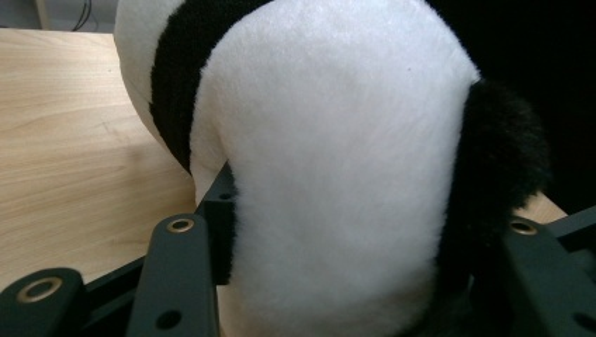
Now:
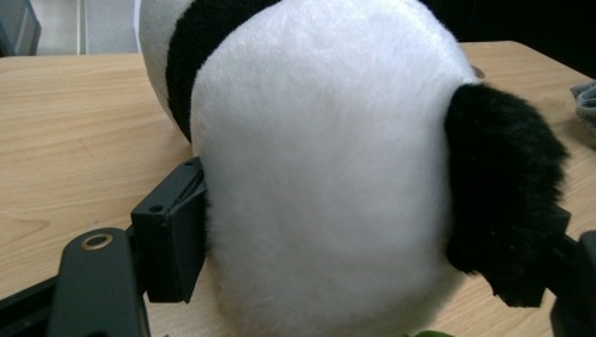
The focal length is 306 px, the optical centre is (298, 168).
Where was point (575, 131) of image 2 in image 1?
hidden
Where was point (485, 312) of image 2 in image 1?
out of view
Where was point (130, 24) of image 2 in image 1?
out of view
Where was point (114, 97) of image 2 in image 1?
out of view
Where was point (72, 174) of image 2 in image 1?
out of view
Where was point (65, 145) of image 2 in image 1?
out of view
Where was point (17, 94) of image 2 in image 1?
out of view
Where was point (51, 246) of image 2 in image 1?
out of view
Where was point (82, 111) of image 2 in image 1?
out of view
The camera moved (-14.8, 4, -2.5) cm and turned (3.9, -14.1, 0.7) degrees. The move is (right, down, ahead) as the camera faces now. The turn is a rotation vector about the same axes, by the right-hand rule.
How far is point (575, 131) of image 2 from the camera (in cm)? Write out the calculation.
Match in image 1: hidden, so can't triangulate
Depth ~ 36.0 cm
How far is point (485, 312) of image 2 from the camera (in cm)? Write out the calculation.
Match in image 1: out of view, so can't triangulate
Depth ~ 17.4 cm
